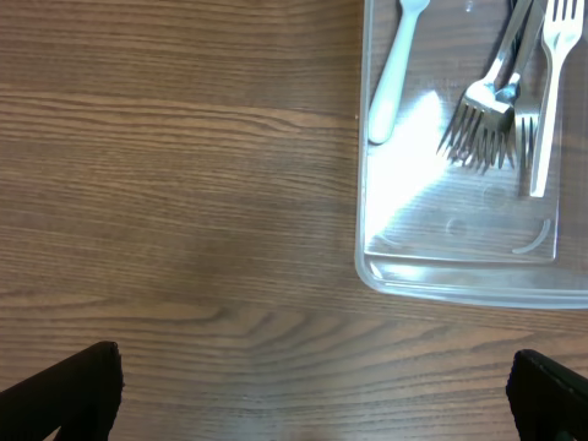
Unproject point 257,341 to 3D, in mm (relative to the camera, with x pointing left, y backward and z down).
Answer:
(28, -318, 96)

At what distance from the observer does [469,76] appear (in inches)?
12.24

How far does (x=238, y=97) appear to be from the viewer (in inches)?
12.63

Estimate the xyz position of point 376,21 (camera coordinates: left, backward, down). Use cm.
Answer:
(-6.7, -31.6, -16.0)

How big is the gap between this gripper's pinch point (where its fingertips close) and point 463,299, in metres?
0.151

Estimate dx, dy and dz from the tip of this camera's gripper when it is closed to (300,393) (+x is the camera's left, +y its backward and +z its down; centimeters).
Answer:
(-0.1, -22.0, 10.4)

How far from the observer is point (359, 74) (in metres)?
0.316

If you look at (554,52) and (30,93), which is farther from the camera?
(30,93)

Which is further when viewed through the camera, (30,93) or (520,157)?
(30,93)

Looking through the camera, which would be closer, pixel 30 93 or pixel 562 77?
pixel 562 77

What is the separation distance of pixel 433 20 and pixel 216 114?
190 millimetres

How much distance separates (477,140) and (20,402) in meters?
0.323

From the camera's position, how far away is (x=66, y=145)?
327 millimetres

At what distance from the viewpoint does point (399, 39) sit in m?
0.305

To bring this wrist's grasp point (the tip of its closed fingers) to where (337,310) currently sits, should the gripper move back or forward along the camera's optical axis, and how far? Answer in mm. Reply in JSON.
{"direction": "forward", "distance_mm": 219}

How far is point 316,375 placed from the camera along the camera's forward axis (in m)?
0.315

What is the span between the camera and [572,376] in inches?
2.91

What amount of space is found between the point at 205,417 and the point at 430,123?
0.295 m

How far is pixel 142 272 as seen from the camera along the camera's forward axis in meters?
0.323

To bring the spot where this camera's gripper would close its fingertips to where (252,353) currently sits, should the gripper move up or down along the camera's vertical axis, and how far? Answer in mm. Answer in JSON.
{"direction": "down", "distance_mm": 71}

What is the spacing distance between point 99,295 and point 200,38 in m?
0.221

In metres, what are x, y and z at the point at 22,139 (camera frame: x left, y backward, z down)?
(0.217, -0.329, -0.065)

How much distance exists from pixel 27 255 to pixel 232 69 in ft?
0.724

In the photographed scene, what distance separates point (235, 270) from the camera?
31.9 cm

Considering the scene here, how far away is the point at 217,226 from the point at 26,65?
20.1 cm
